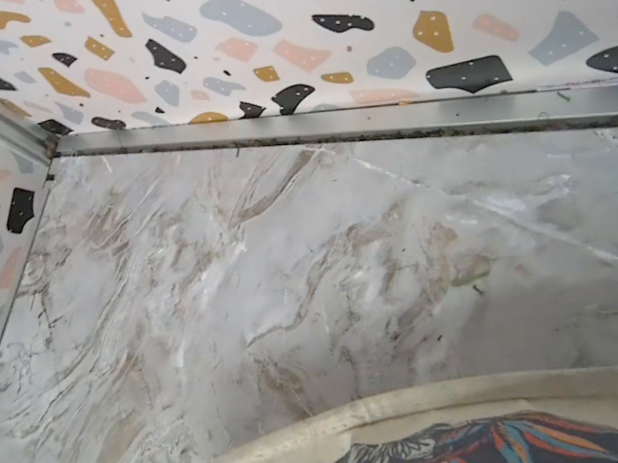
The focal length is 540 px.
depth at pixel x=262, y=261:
44 cm
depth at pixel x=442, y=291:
37 cm
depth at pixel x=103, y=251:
53 cm
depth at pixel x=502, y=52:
39 cm
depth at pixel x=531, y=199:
37 cm
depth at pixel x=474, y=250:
37 cm
